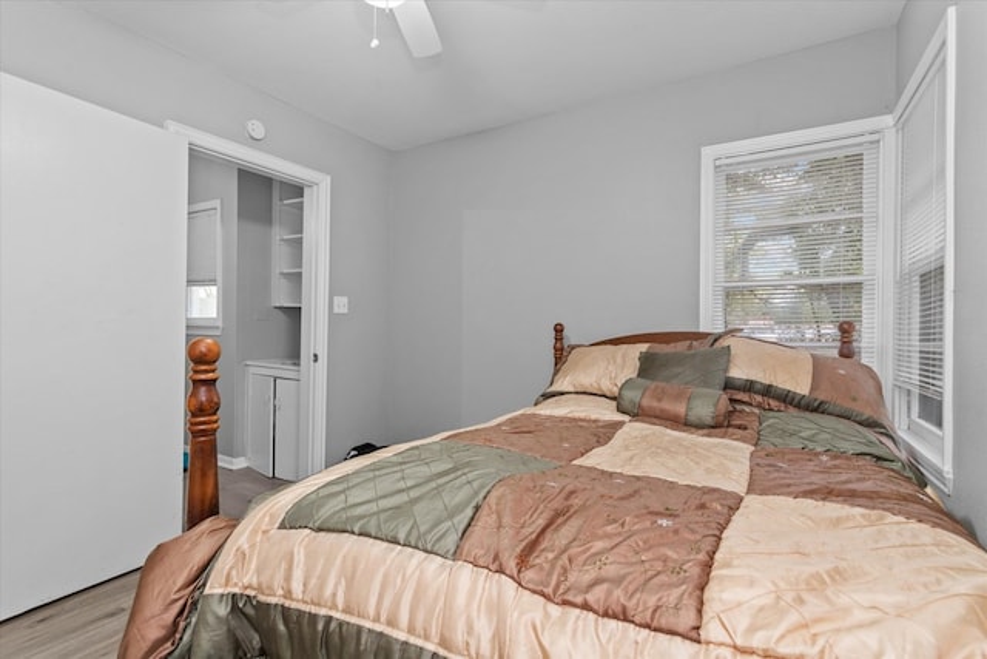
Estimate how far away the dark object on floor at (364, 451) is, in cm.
352.9
